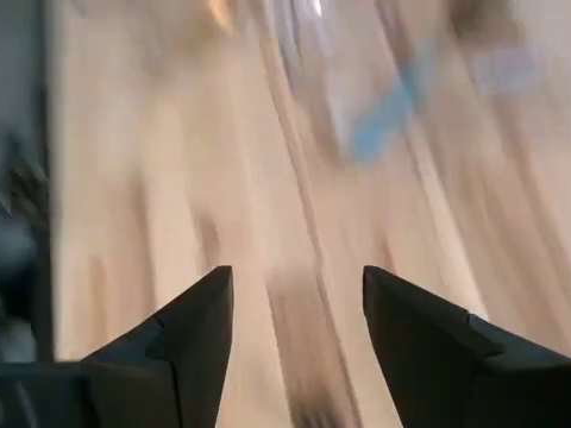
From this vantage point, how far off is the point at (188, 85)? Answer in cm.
Around 34 cm.

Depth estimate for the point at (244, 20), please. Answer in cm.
The depth is 34 cm.

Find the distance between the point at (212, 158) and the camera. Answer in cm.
Its depth is about 31 cm.

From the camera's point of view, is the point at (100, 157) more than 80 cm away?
no

